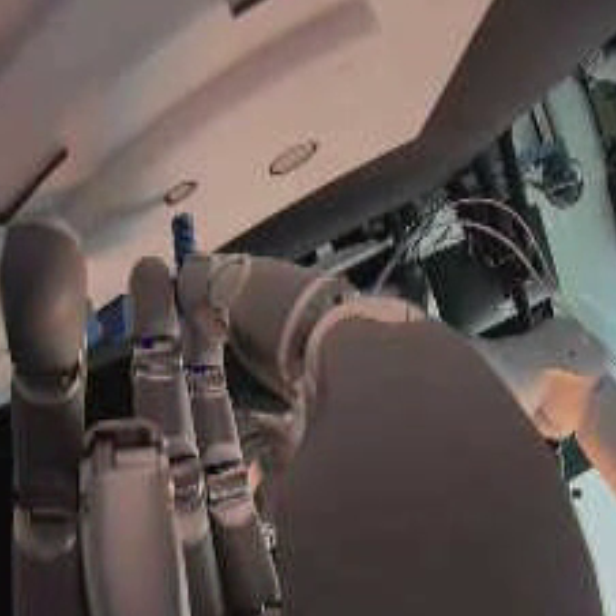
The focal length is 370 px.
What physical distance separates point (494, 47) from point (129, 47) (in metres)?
0.17

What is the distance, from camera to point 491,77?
0.19 m

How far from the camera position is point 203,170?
12.4 cm

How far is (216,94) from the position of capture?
9.0cm

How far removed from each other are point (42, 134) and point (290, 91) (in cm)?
7.7

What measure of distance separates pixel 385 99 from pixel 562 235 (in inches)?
103.82

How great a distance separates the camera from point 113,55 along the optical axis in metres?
0.04

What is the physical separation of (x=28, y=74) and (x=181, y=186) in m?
0.09

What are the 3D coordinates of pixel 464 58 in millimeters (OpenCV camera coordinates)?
(71, -94, 150)

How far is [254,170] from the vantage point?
153mm

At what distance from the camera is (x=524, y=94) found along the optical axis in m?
0.25

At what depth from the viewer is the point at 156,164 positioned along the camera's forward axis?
103mm

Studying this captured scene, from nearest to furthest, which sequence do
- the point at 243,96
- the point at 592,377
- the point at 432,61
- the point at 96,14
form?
the point at 96,14 → the point at 243,96 → the point at 432,61 → the point at 592,377

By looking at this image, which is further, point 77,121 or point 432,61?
point 432,61

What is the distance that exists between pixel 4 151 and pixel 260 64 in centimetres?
6.5

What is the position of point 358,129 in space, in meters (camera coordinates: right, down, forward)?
(0.025, -0.072, 0.177)

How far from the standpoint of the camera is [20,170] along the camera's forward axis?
0.05 m

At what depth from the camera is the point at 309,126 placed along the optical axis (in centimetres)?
14.2

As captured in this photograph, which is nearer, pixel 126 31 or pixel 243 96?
pixel 126 31

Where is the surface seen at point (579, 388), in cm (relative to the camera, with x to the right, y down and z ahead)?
(34.2, 6.5, 38.6)

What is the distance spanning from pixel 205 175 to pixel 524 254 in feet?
1.82

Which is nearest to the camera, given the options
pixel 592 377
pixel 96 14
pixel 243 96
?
pixel 96 14

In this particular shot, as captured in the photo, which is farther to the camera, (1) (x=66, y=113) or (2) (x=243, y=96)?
(2) (x=243, y=96)
